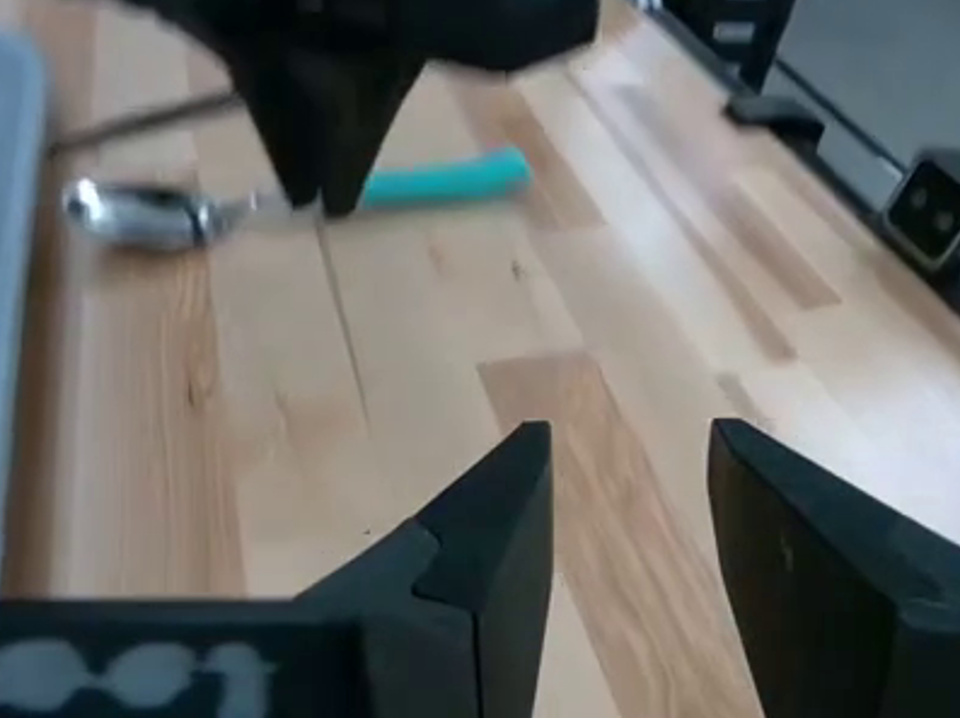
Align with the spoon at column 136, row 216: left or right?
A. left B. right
A. left
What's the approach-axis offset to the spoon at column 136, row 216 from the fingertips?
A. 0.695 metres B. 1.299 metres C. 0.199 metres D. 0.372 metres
C. 0.199 metres
